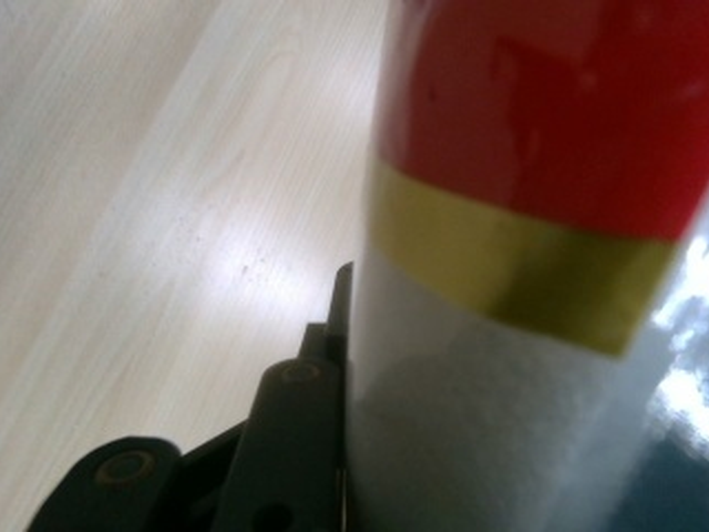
Question: Which is nearest the camera out of the spot at pixel (x=235, y=371) and the spot at pixel (x=18, y=304)?
Answer: Closer: the spot at pixel (x=18, y=304)

Question: Which is nearest the camera out of the spot at pixel (x=58, y=156) and the spot at pixel (x=91, y=304)?
Answer: Closer: the spot at pixel (x=58, y=156)

Question: Which is nearest the camera out of the spot at pixel (x=27, y=107) and the spot at pixel (x=264, y=448)?
Answer: Closer: the spot at pixel (x=264, y=448)

Question: From this vantage point, how far off is the spot at pixel (x=204, y=464)?
Answer: I'd say 7.0 centimetres.

Question: how far away is the spot at pixel (x=91, y=304) from the spot at pixel (x=264, y=448)
Answer: 21.4 centimetres or so.

